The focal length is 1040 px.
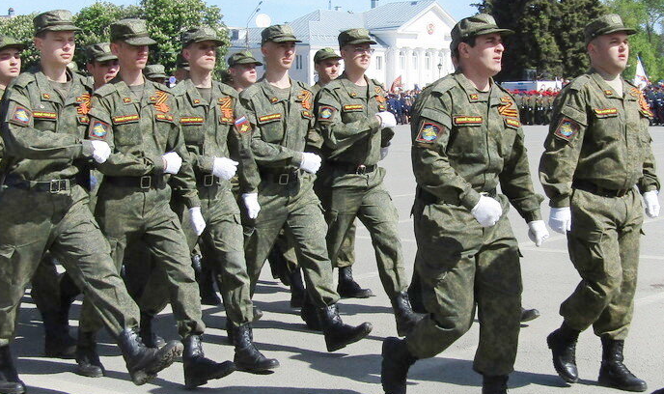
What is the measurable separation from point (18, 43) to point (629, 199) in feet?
13.5

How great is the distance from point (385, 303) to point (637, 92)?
3.20 meters

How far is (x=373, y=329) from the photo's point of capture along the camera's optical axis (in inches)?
294

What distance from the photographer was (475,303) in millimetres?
5091

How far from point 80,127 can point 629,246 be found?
3.22 m

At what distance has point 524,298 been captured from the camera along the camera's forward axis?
26.7 ft

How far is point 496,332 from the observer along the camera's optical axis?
4.95 metres

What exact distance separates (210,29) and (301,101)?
82 cm

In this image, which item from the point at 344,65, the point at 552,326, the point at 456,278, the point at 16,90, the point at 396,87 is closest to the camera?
the point at 456,278

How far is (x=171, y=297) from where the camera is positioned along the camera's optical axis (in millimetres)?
6124

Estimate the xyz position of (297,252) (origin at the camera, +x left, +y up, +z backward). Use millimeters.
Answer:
(224, -367, -6913)

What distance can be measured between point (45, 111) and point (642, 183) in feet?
11.4

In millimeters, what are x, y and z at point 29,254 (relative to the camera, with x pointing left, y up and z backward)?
(1670, -318, -5917)

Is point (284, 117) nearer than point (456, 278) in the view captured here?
No

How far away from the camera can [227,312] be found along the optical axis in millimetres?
6300

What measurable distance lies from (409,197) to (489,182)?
1019 centimetres

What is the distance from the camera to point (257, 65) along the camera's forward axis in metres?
8.94

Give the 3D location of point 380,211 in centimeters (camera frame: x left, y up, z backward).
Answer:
(-35, -10, -748)

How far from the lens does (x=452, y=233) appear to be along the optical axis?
4.92 m

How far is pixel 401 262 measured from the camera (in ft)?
23.7

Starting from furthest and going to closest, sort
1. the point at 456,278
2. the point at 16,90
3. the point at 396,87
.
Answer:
the point at 396,87 > the point at 16,90 > the point at 456,278

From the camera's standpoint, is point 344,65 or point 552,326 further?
point 344,65

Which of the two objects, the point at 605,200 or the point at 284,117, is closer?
the point at 605,200
